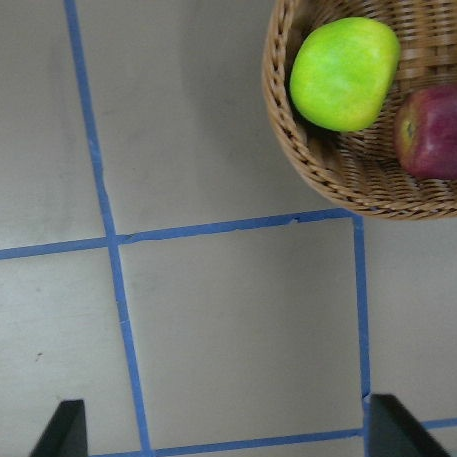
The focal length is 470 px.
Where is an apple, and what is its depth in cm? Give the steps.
Location: (344, 67)
Endpoints: (297, 53), (388, 89)
Apparent size = √((388 - 297)² + (89 - 53)²) = 98 px
True size ≈ 7.1 cm
Distance = focal length × true size / apparent size = 470 × 7.1 / 98 = 34.1 cm
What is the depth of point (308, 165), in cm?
36.6
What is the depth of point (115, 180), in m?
0.437
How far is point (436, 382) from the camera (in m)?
0.481
